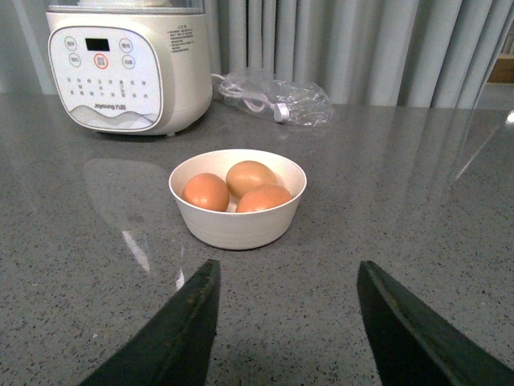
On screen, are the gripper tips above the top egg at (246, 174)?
no
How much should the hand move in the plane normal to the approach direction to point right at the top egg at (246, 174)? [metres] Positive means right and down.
-0.018, 0.060
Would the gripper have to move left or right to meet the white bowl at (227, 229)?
left
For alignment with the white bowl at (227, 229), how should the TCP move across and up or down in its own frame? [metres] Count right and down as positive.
-0.031, 0.073
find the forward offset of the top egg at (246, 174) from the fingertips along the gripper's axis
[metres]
0.189
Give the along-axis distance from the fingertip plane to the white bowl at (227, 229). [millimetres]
121
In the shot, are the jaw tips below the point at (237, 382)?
no
